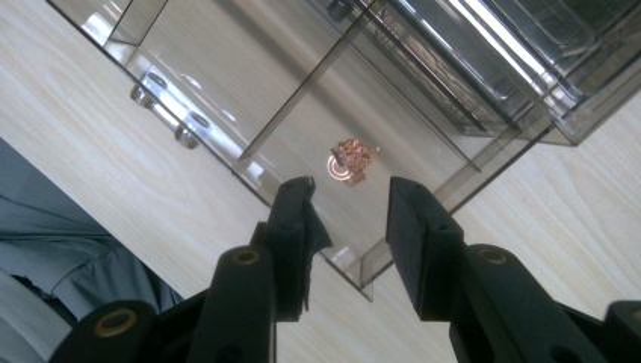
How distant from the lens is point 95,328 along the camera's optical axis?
0.054 metres

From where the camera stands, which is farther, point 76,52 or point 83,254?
point 83,254

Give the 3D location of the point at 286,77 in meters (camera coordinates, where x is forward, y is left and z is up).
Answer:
(0.210, 0.021, 0.066)

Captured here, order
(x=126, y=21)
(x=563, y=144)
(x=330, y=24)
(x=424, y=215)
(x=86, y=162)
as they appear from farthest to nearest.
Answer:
(x=86, y=162)
(x=330, y=24)
(x=126, y=21)
(x=563, y=144)
(x=424, y=215)

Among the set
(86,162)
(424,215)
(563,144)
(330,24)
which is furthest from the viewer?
(86,162)

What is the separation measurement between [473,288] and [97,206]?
0.260 metres

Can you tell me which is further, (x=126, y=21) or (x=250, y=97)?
(x=250, y=97)

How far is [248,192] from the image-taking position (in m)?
0.227

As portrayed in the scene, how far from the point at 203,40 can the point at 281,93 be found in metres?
0.060

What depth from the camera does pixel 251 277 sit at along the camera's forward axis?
64mm

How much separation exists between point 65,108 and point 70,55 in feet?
0.117

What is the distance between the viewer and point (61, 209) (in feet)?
1.030

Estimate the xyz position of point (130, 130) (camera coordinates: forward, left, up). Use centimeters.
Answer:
(22.6, 13.1, 3.5)

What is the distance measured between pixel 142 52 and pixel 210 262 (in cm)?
15.1

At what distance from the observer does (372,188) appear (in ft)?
0.720

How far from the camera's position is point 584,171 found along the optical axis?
0.207 metres

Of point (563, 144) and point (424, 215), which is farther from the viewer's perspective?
point (563, 144)

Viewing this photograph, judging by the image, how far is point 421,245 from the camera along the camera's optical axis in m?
0.077

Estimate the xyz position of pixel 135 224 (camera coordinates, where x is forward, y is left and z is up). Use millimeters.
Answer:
(239, 135, -32)

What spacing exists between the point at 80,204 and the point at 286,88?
17.5 cm

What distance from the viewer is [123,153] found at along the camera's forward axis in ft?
0.752

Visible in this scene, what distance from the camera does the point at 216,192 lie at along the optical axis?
229 mm
